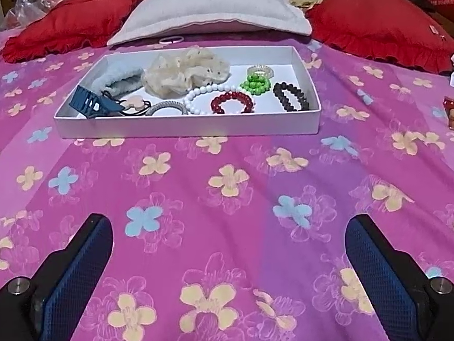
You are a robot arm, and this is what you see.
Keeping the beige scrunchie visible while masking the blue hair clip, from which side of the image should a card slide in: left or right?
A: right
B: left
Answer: B
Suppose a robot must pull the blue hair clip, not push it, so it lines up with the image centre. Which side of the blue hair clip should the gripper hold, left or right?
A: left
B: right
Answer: B
